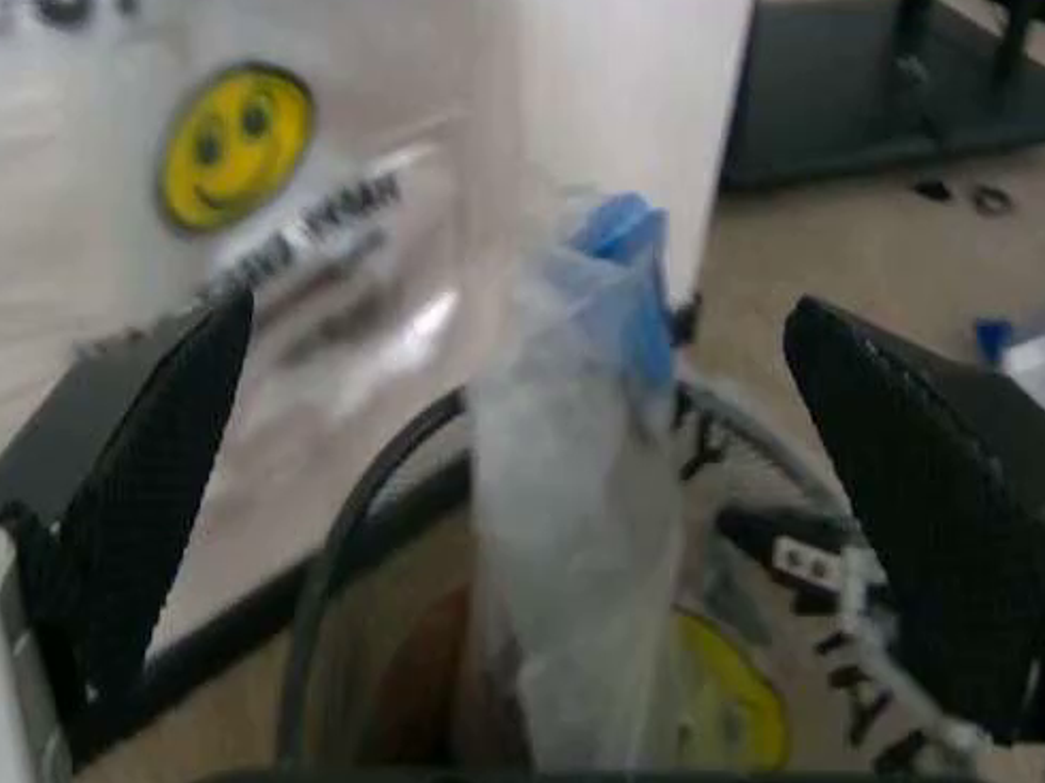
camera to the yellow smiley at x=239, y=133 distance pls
approximately 38.7 centimeters

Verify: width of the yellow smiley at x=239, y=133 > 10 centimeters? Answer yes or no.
no

